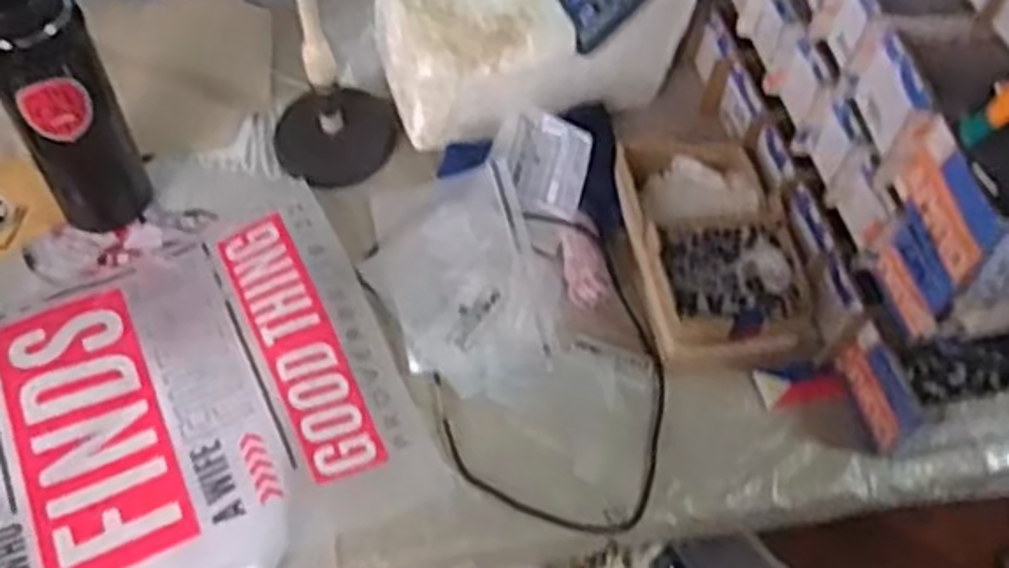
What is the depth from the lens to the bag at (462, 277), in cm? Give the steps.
Edges: (427, 185), (519, 385)
Physical span across the view ≈ 17.7 cm
Apparent span = √((519 − 427)² + (385 − 185)²) = 220 px
Focal length ≈ 1000 px
Distance from the camera = focal length × physical span ÷ apparent span = 1000 × 17.7 ÷ 220 = 80.5 cm
